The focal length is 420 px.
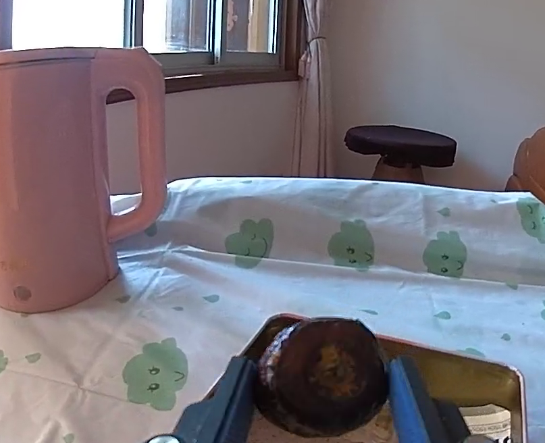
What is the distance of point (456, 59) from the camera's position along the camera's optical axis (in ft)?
7.03

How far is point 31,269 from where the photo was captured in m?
0.30

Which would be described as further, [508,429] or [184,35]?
[184,35]

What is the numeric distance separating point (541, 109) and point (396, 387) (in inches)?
99.82

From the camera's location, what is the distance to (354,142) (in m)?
2.05

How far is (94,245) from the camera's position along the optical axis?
1.111 feet

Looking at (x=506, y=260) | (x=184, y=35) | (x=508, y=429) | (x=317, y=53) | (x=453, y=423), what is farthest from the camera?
(x=317, y=53)

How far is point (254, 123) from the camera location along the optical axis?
200.9 centimetres

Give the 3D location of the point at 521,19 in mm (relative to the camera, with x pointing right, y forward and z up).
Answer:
(1384, 1876, 1230)

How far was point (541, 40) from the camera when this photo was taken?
1.86 m

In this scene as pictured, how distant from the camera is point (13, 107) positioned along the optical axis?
0.26 m

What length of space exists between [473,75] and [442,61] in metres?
0.21

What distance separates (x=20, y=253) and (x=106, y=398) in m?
0.15

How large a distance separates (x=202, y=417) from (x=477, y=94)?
2525mm

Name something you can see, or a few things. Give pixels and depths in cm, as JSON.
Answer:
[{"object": "stool", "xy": [400, 149], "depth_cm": 194.3}, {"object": "open box", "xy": [519, 409], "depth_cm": 16.0}, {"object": "tall pink kettle", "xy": [57, 179], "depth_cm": 29.9}]

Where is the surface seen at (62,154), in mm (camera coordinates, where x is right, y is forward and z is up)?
(-168, 297, 56)

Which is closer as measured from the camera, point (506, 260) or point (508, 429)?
point (508, 429)

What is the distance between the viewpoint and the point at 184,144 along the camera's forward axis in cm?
156.9
